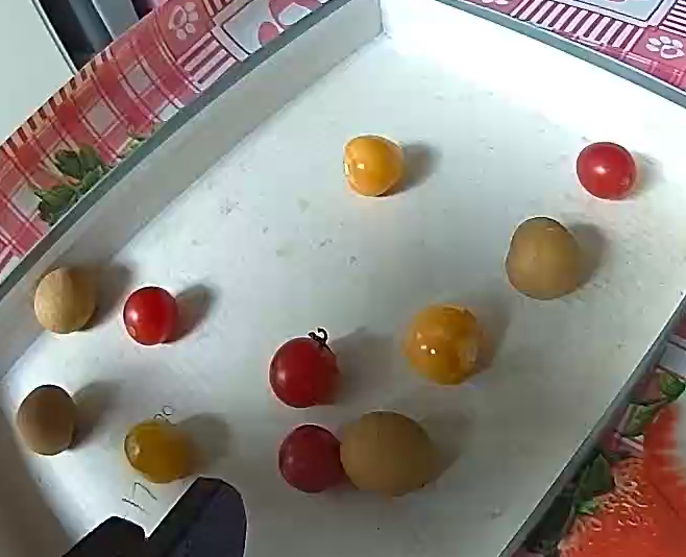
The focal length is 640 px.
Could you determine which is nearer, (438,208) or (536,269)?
(536,269)

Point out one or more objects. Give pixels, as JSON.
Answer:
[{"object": "shallow white foam tray", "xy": [632, 362]}]

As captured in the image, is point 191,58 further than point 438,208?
Yes

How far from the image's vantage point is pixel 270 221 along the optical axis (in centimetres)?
25.9

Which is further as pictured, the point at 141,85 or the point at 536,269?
the point at 141,85

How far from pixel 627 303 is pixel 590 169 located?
0.170 ft

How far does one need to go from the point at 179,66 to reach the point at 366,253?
0.500ft

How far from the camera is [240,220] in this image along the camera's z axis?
26.3cm

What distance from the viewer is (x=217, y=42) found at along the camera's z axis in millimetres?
316

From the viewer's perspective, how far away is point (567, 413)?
0.186 m

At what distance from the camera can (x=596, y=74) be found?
0.230 m

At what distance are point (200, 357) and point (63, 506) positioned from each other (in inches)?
3.10

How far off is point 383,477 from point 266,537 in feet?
0.157

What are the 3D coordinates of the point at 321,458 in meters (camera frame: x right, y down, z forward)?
(-0.007, 0.051, 0.181)

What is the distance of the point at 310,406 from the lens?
0.658 feet

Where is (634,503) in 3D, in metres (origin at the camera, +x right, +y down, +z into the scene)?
(0.085, 0.068, 0.169)

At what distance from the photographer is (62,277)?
0.240m

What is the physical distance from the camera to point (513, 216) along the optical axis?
9.09 inches
